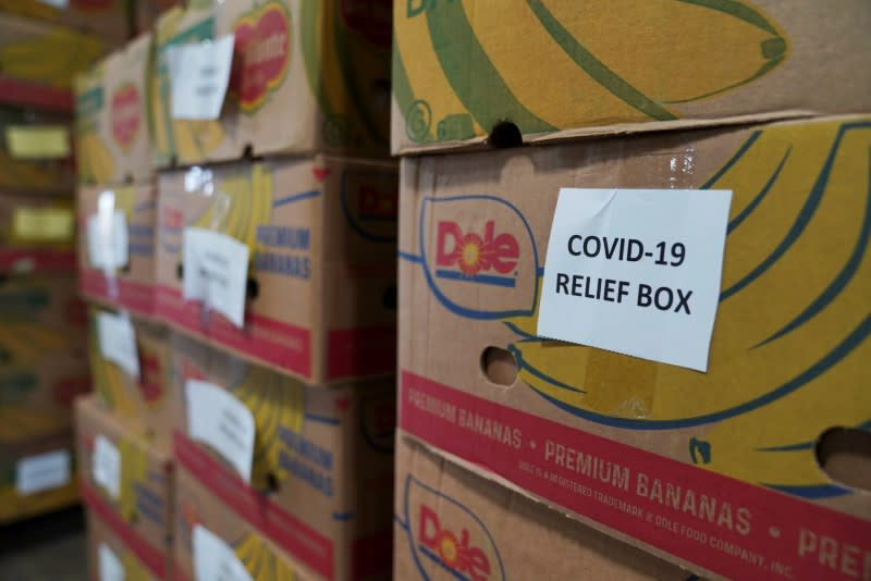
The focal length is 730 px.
[INFO] the banana box at pixel (292, 262) camera range: 89 centimetres
[INFO] sensor-to-white paper label at pixel (636, 271) distance: 58 centimetres
[INFO] camera range to point (527, 211): 65 centimetres
[INFO] depth reading for point (579, 372): 62 centimetres
[INFO] point (527, 211) → the white paper label at pixel (636, 271) length: 12 centimetres
